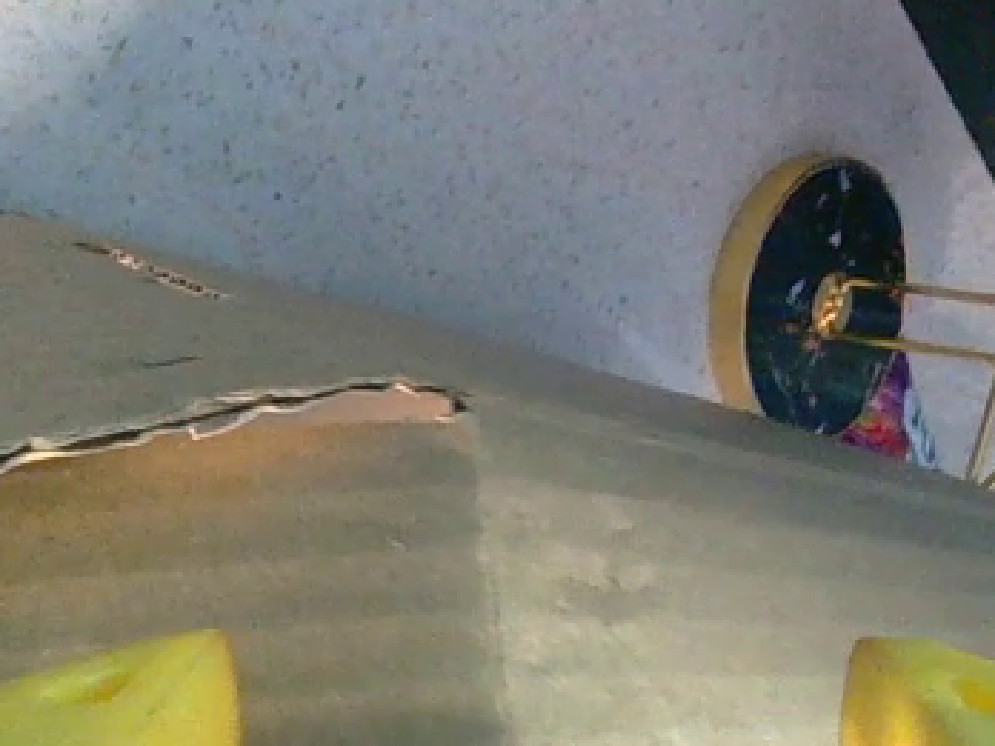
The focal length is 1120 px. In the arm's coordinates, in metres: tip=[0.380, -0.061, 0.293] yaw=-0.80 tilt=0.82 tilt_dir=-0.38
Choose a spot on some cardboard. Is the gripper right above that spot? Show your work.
Cardboard: at (544, 607)
Where the gripper would land: (380, 606)
Error right in the picture ≈ 0.018 m
Error up in the picture ≈ -0.005 m
Picture right, in the arm's axes = (cos(yaw), sin(yaw)) = (cos(-0.80), sin(-0.80)) = (0.697, -0.717)
Picture up, in the arm's axes = (-sin(yaw), cos(yaw)) = (0.717, 0.697)
Move = error right × picture right + error up × picture up = 0.018 × (0.697, -0.717) + (-0.005) × (0.717, 0.697) = (0.009, -0.016) m
Goal = tip + move = (0.380, -0.061) + (0.009, -0.016) = (0.389, -0.077) m
Distance to move = √(0.009² + (-0.016)²) = 0.018 m
Lined up (within 0.02 m)? 0.018 < 0.02, so yes
